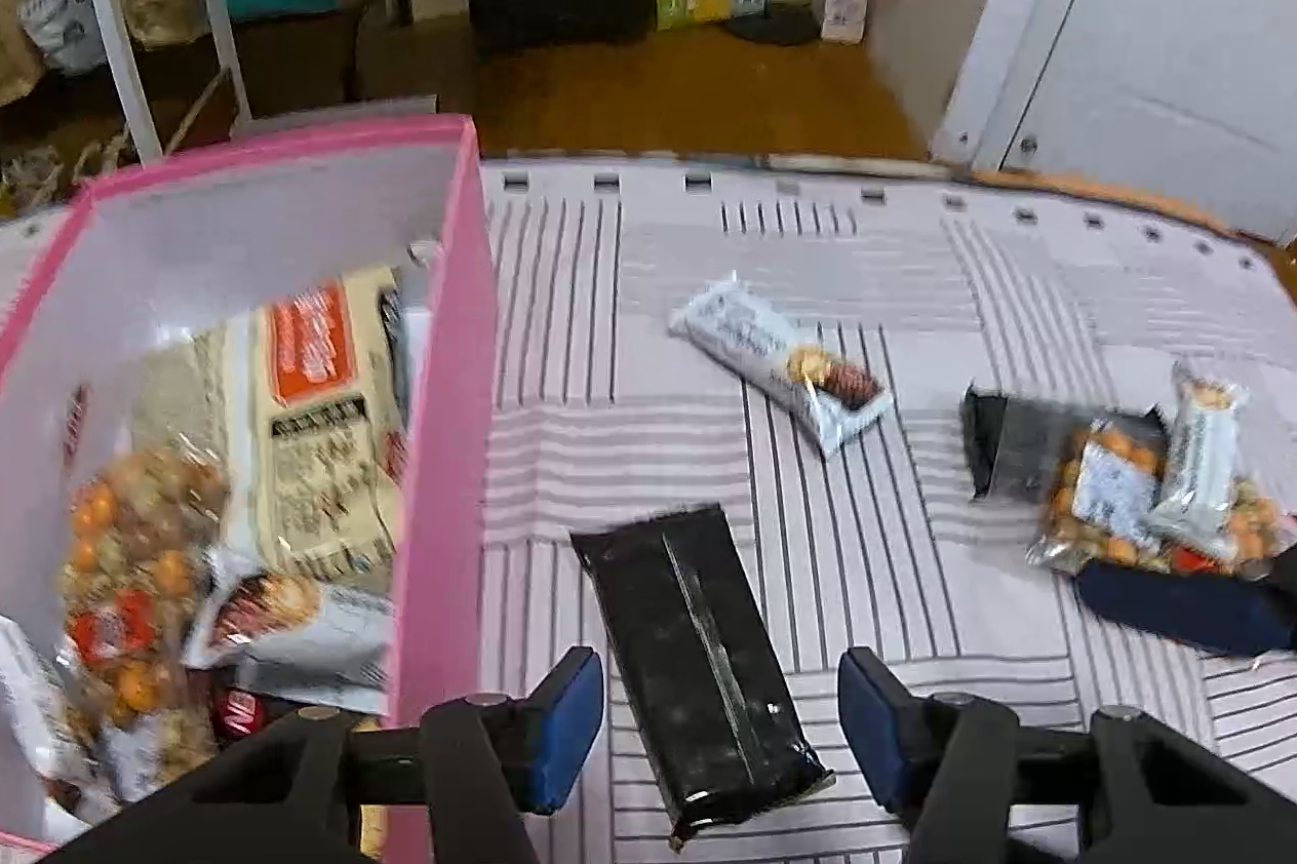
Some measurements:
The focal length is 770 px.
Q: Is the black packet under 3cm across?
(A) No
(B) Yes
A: A
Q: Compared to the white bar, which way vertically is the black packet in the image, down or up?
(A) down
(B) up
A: A
